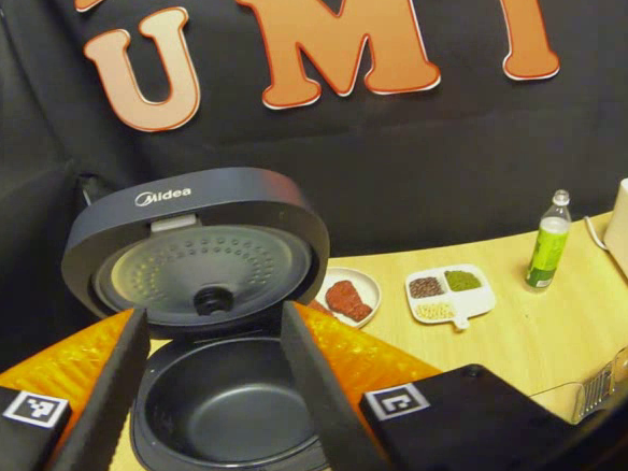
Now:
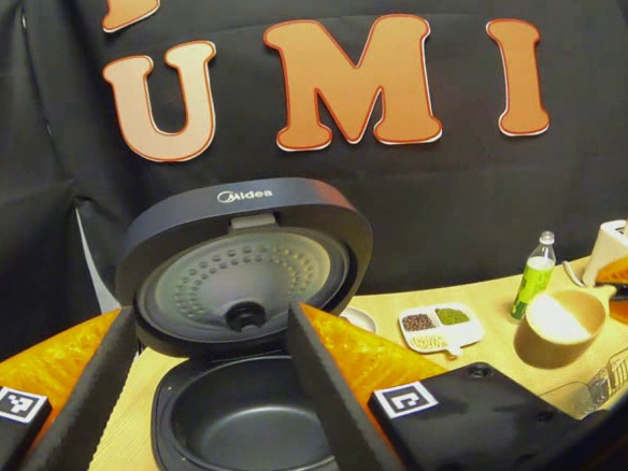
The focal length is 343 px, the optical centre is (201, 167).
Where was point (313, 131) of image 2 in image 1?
[300, 87]
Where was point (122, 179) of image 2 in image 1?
[121, 151]
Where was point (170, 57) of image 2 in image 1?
[144, 28]
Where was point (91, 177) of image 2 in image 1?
[92, 153]
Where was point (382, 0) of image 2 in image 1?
out of view
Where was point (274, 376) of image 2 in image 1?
[254, 356]
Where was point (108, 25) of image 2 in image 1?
[80, 4]
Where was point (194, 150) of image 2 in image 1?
[182, 116]
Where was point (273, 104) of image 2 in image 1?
[255, 63]
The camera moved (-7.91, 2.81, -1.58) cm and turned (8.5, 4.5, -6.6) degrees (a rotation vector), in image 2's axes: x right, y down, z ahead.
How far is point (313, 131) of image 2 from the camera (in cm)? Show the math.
Same point in image 1: (300, 87)
Lens distortion: too large to triangulate
Estimated depth ≈ 70.8 cm
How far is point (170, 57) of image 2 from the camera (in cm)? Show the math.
Same point in image 1: (144, 28)
Lens distortion: too large to triangulate
Estimated depth ≈ 82.1 cm
